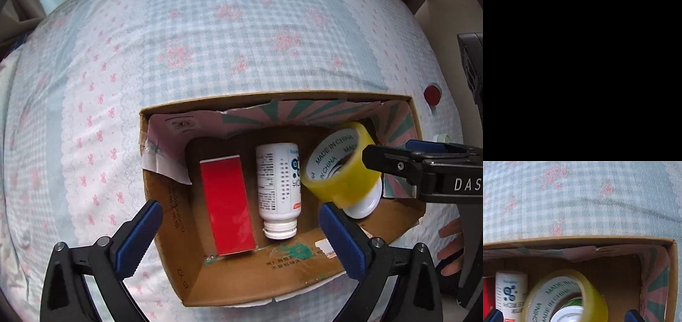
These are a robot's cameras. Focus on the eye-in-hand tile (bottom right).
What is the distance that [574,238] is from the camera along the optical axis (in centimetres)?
10.9

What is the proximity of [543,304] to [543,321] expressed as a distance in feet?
0.076

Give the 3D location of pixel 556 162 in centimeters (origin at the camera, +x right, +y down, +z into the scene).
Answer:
(-4.1, -14.4, 22.6)

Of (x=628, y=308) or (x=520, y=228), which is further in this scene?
(x=520, y=228)

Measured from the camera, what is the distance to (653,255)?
0.451 feet

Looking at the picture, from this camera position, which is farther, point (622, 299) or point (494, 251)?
point (622, 299)

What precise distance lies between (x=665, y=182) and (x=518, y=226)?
0.258 m

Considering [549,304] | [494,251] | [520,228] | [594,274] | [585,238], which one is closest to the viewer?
[585,238]

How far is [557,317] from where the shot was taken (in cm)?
14.4

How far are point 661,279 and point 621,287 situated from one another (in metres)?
0.078

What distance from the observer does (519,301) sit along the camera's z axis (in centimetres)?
17.0

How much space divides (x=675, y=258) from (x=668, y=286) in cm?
2.4

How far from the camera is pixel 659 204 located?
198mm

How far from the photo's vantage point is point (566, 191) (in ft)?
0.709

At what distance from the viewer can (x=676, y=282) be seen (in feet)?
0.316

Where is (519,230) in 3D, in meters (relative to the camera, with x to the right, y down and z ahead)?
(-0.101, -0.021, 0.218)

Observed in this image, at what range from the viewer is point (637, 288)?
0.603 feet

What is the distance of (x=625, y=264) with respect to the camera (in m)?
0.190

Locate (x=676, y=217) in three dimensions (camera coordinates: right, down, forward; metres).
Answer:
(0.151, -0.047, 0.194)

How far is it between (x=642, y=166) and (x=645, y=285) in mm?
193

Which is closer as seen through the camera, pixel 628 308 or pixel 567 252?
pixel 567 252

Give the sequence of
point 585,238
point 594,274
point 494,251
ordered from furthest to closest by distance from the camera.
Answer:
point 594,274 > point 494,251 > point 585,238

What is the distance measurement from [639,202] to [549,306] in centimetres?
19.9
